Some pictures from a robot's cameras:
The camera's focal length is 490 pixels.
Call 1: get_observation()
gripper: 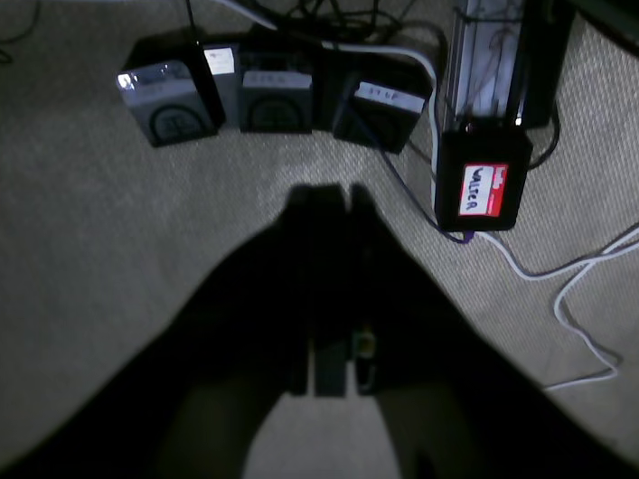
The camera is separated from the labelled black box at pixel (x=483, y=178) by 22.1 inches.
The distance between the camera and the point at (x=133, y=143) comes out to 25.1 inches.
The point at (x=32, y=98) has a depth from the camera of 23.6 inches.
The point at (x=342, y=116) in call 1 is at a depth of 22.5 inches.
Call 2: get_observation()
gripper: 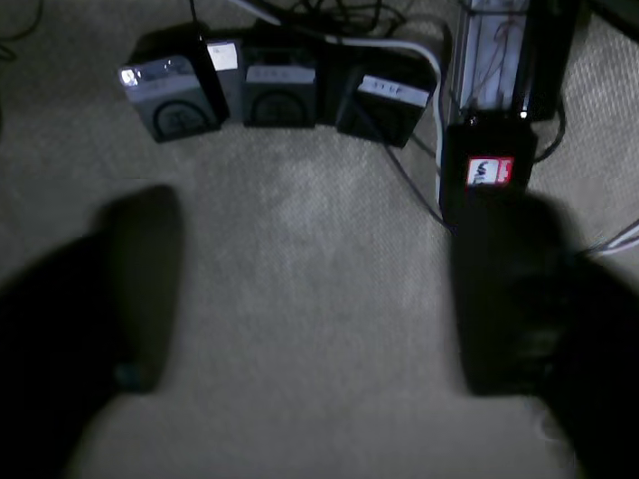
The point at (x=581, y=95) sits 24.0 inches from the camera.
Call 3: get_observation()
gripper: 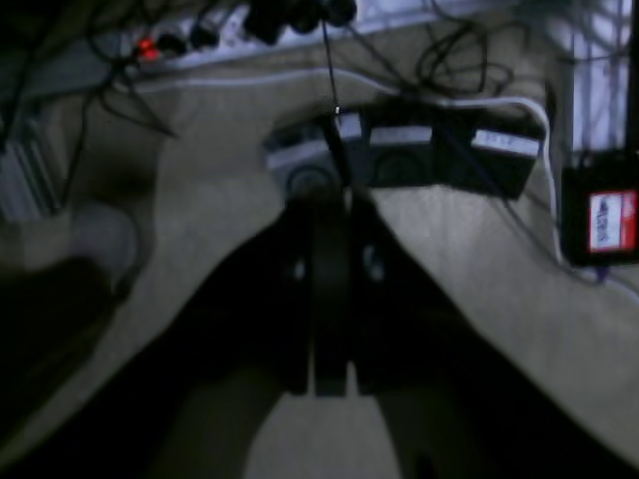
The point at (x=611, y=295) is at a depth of 13.2 inches.
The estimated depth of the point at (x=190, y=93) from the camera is 12.1 inches.
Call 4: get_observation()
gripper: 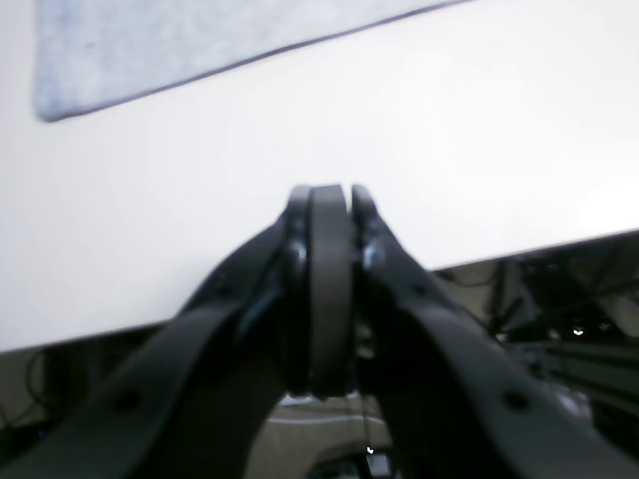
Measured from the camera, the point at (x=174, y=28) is 7.8 inches away.
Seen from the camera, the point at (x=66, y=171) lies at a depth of 8.0 inches.
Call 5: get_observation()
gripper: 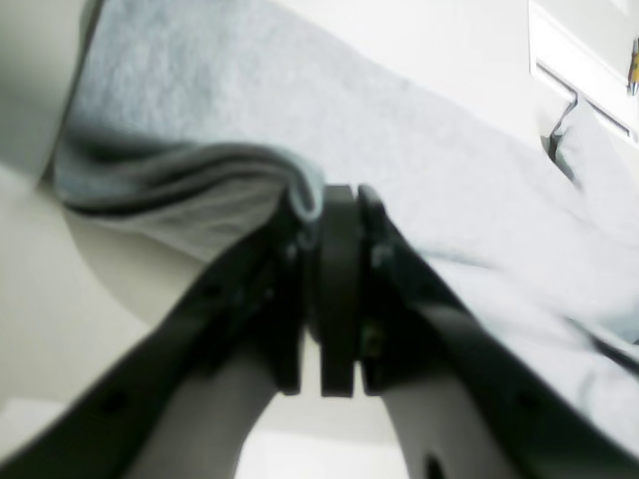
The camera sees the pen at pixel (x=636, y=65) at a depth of 25.5 inches.
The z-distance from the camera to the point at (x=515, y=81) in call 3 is 10.9 inches.
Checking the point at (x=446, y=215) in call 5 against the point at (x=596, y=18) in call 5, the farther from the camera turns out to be the point at (x=596, y=18) in call 5.
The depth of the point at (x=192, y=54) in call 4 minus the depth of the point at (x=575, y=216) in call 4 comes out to 1.7 inches.
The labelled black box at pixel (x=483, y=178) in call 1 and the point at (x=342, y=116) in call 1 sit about 7.0 inches from each other.
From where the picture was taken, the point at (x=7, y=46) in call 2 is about 22.1 inches away.
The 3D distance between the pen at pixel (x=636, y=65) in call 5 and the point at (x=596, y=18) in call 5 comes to 3.8 inches.
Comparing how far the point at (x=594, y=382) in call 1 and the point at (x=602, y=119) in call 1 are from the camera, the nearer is the point at (x=602, y=119) in call 1.
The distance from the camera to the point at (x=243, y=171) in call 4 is 7.2 inches.
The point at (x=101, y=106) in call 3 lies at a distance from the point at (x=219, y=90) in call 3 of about 3.3 inches.
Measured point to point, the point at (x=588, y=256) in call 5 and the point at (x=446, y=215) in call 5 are 7.9 inches apart.
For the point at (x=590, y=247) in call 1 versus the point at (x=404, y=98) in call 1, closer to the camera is the point at (x=404, y=98) in call 1.
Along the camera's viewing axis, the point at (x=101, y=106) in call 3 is 12.7 inches out.
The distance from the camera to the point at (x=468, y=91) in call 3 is 11.2 inches.
